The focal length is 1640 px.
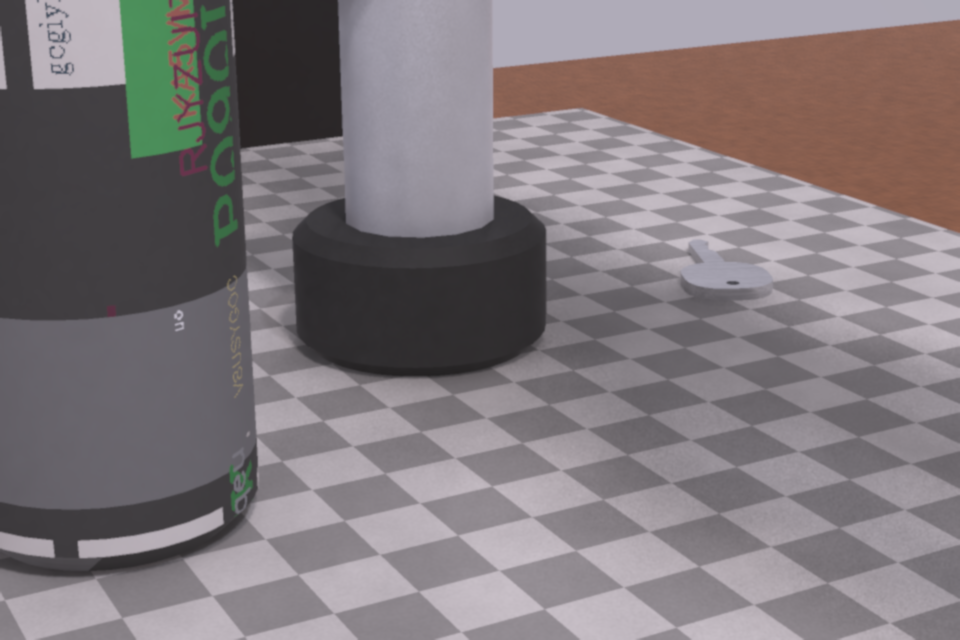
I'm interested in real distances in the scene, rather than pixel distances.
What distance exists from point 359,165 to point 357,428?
0.242ft

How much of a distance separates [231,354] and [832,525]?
13.0cm

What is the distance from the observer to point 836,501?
356 millimetres

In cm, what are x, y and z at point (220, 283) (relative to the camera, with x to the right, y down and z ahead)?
(-5.1, -0.7, 32.1)

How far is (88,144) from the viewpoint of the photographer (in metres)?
0.29

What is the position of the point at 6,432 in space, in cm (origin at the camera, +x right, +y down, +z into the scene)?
(-9.1, 2.2, 31.4)

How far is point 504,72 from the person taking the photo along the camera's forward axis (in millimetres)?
5424

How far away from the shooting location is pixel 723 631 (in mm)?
304

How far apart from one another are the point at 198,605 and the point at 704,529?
4.17 inches

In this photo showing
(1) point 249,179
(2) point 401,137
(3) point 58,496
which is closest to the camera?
(3) point 58,496

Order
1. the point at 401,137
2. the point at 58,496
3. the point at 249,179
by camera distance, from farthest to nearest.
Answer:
1. the point at 249,179
2. the point at 401,137
3. the point at 58,496

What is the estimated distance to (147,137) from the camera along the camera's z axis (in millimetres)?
300

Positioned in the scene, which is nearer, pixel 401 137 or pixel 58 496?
pixel 58 496

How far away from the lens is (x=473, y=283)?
1.382 feet

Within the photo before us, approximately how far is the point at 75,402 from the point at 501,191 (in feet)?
1.05

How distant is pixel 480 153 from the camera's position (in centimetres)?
43.0

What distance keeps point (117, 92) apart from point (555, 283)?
23.1 centimetres

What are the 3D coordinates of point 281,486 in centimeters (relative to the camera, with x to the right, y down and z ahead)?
(-4.4, 3.7, 36.6)

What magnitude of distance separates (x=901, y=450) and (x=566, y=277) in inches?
6.06

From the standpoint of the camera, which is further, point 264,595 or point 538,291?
point 538,291

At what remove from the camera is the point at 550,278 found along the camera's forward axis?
1.675 ft

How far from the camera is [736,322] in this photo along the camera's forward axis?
469mm
